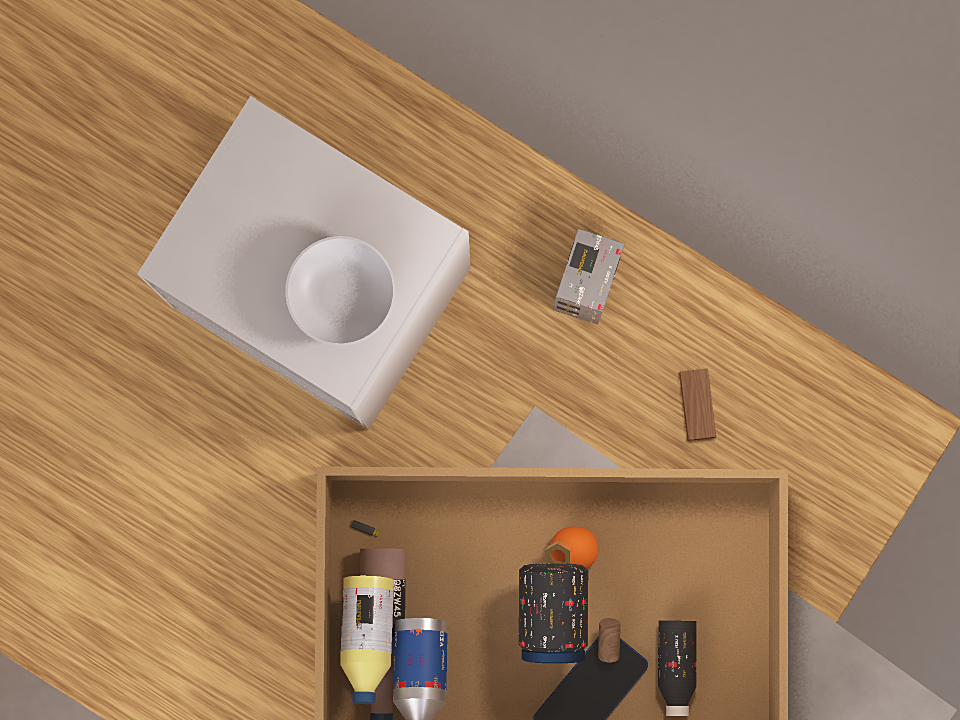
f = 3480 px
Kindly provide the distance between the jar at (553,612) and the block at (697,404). 36 cm
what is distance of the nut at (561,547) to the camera 451 cm
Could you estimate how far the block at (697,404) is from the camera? 457 cm
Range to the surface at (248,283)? 417 cm
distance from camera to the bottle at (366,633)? 445 cm
